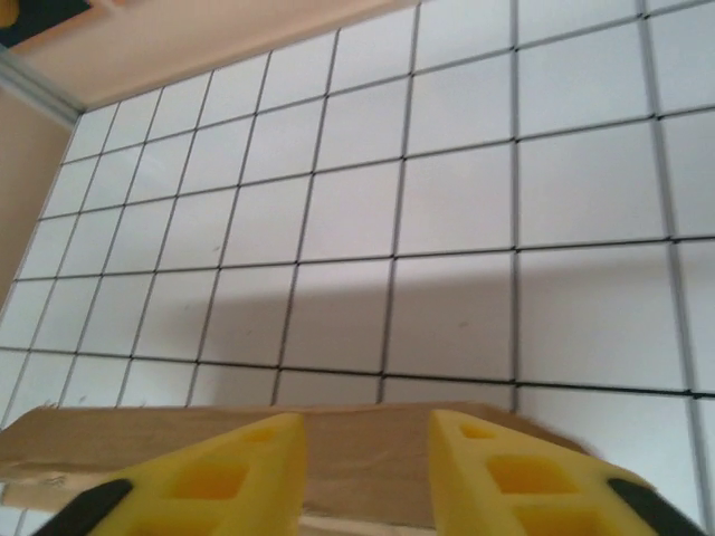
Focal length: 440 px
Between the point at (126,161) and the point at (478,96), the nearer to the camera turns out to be the point at (478,96).
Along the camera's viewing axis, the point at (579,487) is 6.1 cm out.
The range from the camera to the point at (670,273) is 28.6 cm.
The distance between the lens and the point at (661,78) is 33.3 cm.
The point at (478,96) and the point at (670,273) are 21.9 cm apart.
